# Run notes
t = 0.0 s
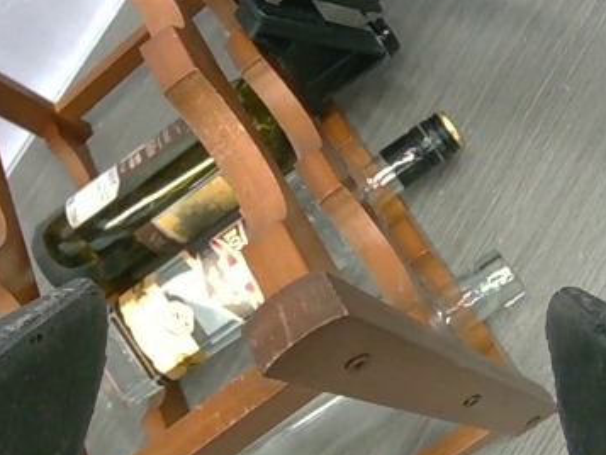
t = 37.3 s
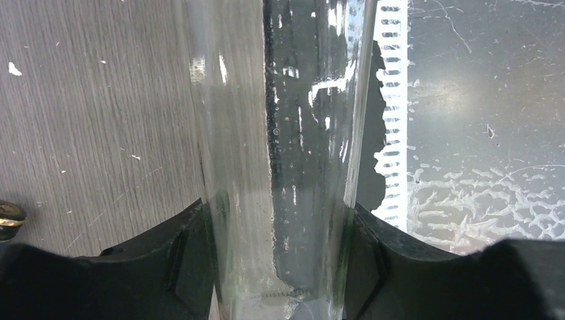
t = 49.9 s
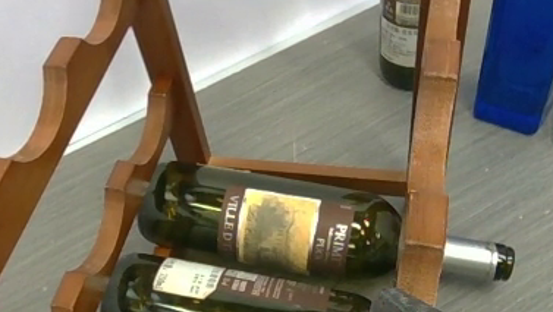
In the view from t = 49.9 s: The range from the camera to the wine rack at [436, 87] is 31 cm.
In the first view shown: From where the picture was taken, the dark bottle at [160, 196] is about 50 cm away.
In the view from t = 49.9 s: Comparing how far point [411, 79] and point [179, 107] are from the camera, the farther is point [411, 79].
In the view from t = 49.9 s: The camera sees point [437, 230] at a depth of 25 cm.
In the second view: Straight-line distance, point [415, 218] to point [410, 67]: 15 cm.
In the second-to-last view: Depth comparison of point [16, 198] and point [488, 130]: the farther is point [488, 130].
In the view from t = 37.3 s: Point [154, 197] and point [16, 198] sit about 11 cm from each other.
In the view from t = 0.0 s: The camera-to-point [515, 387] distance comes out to 32 cm.
